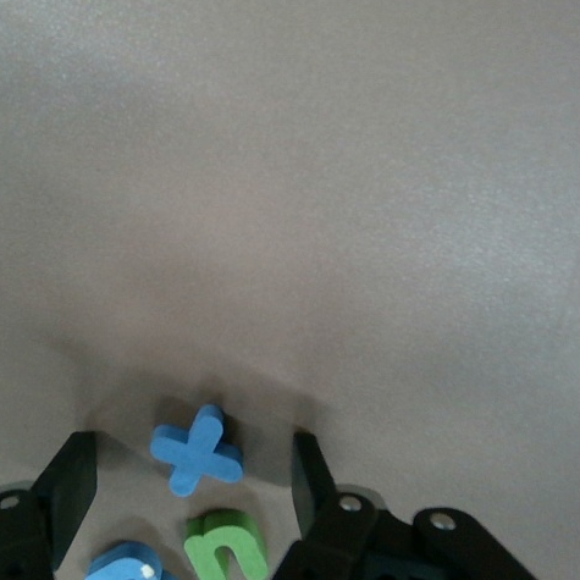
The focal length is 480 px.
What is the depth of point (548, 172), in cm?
12.9
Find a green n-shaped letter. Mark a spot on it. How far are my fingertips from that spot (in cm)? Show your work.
Where the fingertips would meet: pixel (192, 471), depth ≈ 16.4 cm
Green n-shaped letter: pixel (216, 530), depth ≈ 15.2 cm
Forward = object depth − fingertip depth = 15.2 − 16.4 = -1.2 cm
Right of the fingertips ≈ 0.8 cm
Down from the fingertips ≈ 1.5 cm
Total distance = √(forward² + right² + down²) = √((-1.2)² + 0.8² + 1.5²) = 2.1 cm
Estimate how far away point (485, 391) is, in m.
0.144
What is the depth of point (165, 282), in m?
0.140
